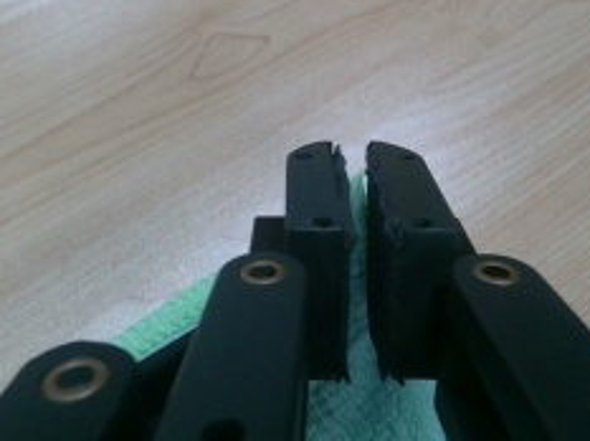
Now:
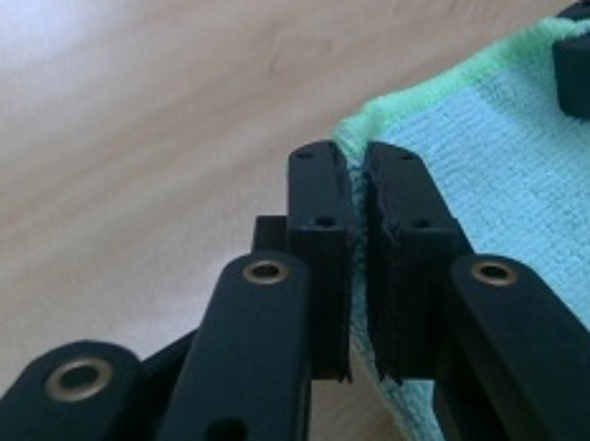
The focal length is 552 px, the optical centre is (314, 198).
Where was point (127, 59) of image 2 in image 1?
[25, 63]
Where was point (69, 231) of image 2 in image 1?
out of view
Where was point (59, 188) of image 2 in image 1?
out of view
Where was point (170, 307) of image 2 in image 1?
hidden
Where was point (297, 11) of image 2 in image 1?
out of view
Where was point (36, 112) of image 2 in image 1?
out of view
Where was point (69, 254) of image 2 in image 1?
out of view
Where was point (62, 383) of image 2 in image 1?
on the gripper
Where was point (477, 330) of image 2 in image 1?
on the gripper
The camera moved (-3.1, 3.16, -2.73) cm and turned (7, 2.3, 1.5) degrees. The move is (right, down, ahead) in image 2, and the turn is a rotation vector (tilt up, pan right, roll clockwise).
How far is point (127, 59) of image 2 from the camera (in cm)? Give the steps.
Match in image 1: (25, 63)
Lens distortion: small
Without the rotation = (25, 63) rotated by (-7, -2.3, -1.5) degrees = (0, 138)
Disparity in x = 0 − 127 = -127 px
Pixels from centre = 0 − 314 = -314 px
Depth = (focal length × move right − pixels from centre × move ahead) ÷ disparity = (552 × (-3.1) − (-314) × (-2.73)) ÷ (-127) = (-1711.2 − 857.22) ÷ (-127) = -2568.42 ÷ (-127) = 20.2 cm
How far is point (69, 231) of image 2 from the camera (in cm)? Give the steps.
Match in image 1: out of view, so can't triangulate
Estimated depth ≈ 16.0 cm
